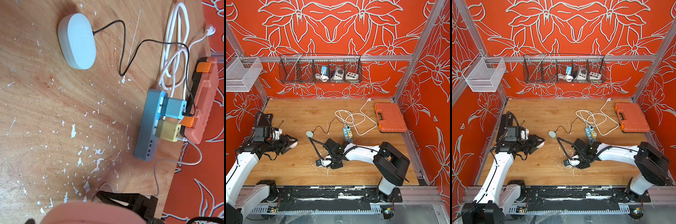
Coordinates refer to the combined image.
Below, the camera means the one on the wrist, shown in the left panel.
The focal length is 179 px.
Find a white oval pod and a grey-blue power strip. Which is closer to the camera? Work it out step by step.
White oval pod: at (78, 39), depth ≈ 20.9 cm
Grey-blue power strip: at (144, 133), depth ≈ 41.7 cm
Depths: 20.9 < 41.7
Closer to the camera: white oval pod
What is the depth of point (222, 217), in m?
0.688
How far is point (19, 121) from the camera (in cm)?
20.4
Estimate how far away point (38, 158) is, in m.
0.234
